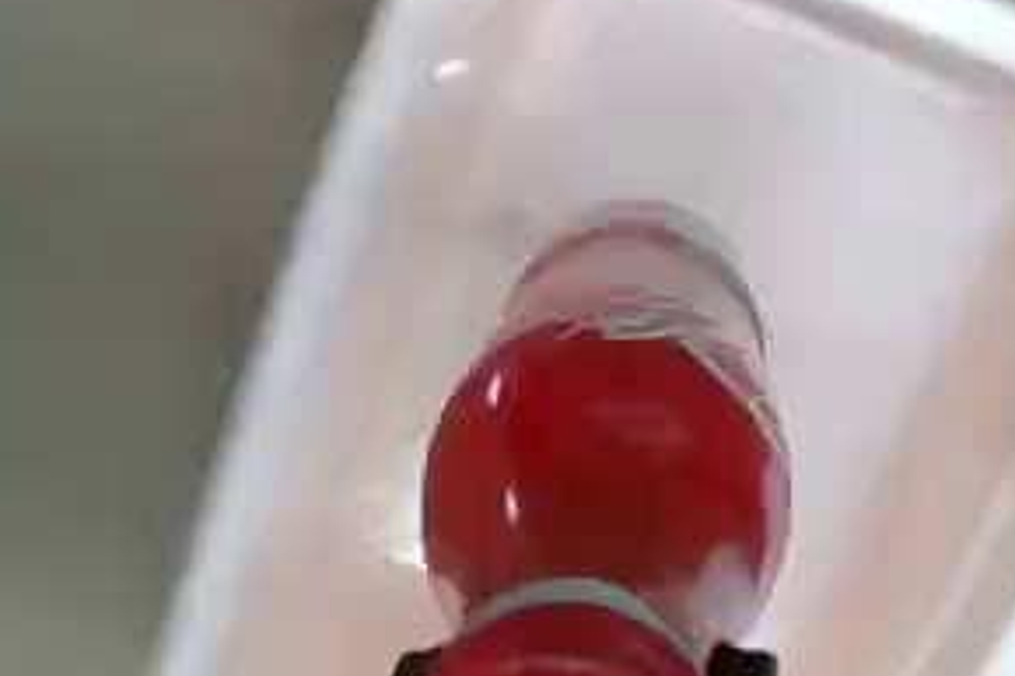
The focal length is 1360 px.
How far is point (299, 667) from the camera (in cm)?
49.1
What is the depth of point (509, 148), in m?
0.492
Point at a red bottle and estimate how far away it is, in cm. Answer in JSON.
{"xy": [607, 474], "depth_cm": 17.4}
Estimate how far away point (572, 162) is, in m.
0.493
